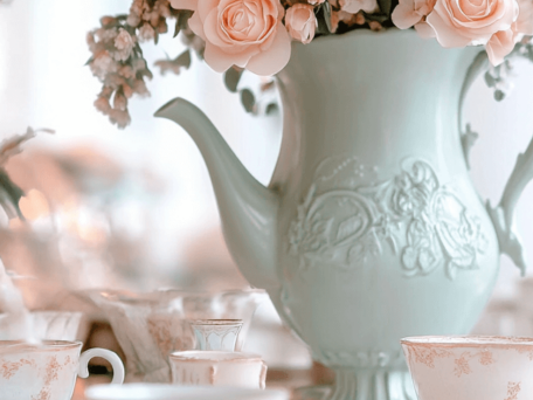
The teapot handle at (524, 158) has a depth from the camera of 1.37 m.
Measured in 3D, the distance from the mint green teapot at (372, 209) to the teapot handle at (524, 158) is 0.16 m.
